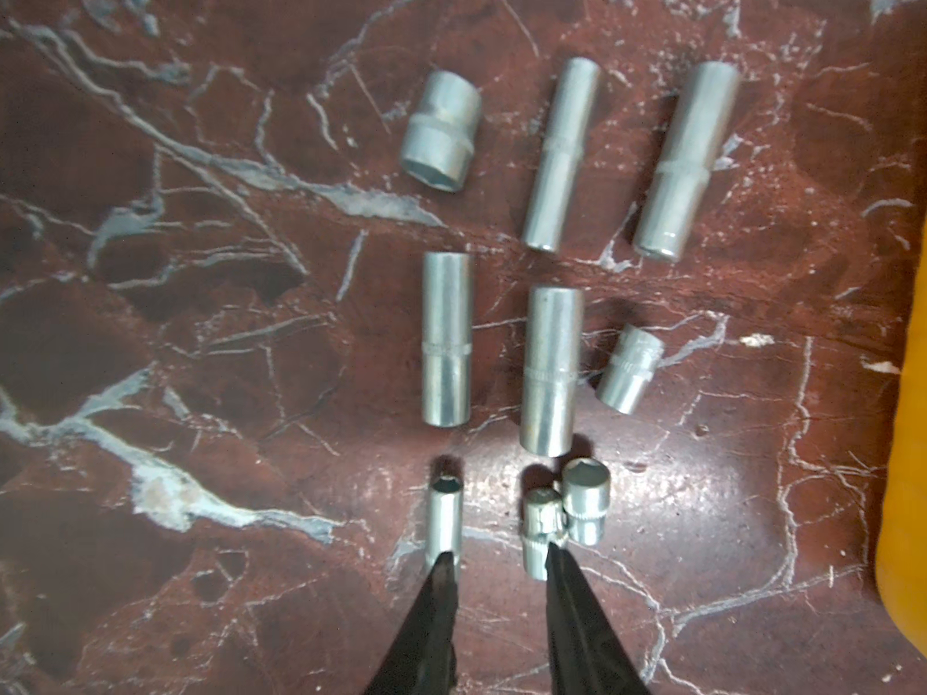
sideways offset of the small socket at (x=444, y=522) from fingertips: Left by 1.9 cm
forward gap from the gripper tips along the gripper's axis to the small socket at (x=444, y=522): 2.8 cm
